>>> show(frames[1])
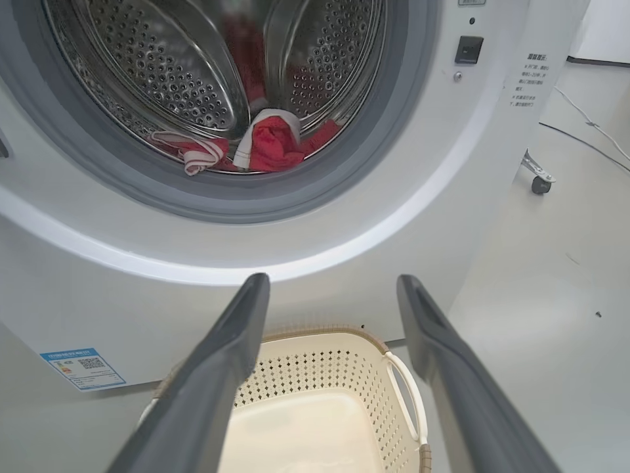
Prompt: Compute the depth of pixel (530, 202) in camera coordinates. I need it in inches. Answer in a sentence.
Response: The camera is 34 inches from pixel (530, 202).

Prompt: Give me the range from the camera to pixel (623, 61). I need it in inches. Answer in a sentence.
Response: It's 92 inches away.

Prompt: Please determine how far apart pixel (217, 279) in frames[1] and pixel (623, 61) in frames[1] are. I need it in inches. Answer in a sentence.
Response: That's roughly 144 inches.

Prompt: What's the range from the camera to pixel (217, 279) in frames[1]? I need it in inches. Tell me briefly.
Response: Around 14 inches.

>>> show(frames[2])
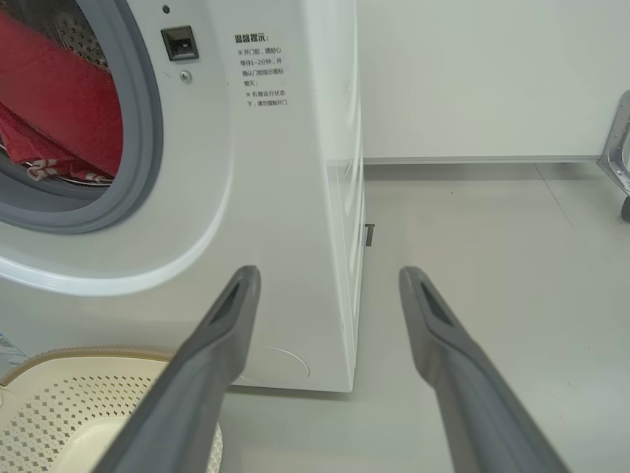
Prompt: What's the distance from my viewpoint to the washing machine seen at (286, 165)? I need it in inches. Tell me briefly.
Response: Around 10 inches.

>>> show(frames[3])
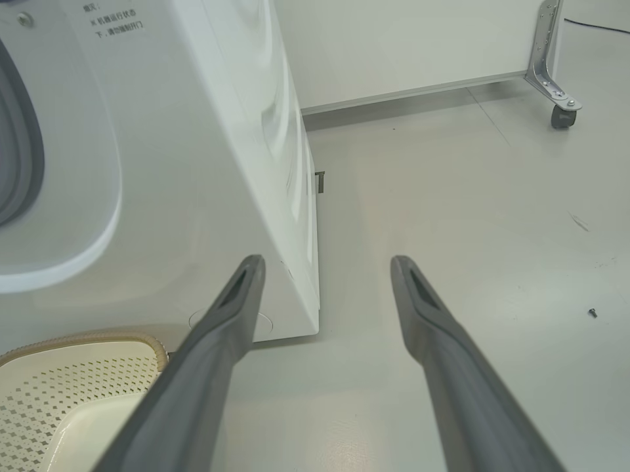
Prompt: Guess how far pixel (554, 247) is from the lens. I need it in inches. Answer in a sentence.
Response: It's 19 inches away.

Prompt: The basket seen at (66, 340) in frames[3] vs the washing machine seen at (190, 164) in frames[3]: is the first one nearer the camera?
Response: no

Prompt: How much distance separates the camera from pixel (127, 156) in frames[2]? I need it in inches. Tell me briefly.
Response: Approximately 11 inches.

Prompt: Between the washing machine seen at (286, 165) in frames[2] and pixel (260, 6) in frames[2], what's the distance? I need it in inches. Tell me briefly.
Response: ~4 inches

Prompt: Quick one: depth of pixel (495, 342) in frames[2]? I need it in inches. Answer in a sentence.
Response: Its depth is about 21 inches.

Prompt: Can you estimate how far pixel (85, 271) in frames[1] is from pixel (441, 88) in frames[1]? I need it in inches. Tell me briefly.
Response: Around 14 inches, point to point.

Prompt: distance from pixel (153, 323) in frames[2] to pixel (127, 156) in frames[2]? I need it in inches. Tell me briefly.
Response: Close to 8 inches.

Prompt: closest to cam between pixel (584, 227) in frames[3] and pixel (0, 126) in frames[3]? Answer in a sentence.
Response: Pixel (0, 126) in frames[3] is closer.

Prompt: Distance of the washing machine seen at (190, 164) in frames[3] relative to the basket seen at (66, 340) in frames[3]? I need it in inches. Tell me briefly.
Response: About 12 inches apart.

